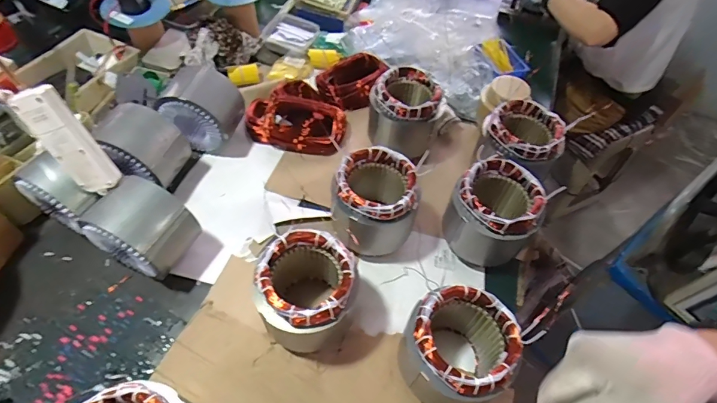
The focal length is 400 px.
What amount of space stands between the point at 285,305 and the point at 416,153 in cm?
47.1

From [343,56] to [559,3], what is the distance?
0.653 m

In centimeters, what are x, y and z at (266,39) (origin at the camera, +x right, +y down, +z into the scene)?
(-25.9, -45.8, 112.9)

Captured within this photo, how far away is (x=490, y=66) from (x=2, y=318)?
1.189 metres

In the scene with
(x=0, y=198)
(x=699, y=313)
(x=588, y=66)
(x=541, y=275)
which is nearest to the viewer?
(x=0, y=198)

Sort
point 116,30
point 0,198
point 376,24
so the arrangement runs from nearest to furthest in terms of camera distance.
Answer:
point 0,198 → point 116,30 → point 376,24

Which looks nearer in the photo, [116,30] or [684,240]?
[684,240]

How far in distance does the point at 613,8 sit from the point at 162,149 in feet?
6.454

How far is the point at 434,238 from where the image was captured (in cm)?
80.8

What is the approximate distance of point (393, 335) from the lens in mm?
687

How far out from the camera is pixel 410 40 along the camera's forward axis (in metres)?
1.081

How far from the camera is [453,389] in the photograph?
51.7 cm

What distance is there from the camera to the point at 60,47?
1.033 meters

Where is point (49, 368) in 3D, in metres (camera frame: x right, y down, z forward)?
(-0.490, 0.265, 0.635)

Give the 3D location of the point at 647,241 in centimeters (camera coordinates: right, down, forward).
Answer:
(65.2, 9.1, 90.3)

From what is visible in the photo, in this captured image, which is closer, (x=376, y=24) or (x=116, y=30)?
(x=116, y=30)

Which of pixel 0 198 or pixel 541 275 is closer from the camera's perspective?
pixel 0 198

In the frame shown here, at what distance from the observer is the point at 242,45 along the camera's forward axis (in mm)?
1064

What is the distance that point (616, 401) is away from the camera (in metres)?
0.306

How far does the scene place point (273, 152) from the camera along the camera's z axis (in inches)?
36.31

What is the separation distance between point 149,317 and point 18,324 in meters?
0.211

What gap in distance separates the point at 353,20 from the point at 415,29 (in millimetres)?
296

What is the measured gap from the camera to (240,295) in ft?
2.385
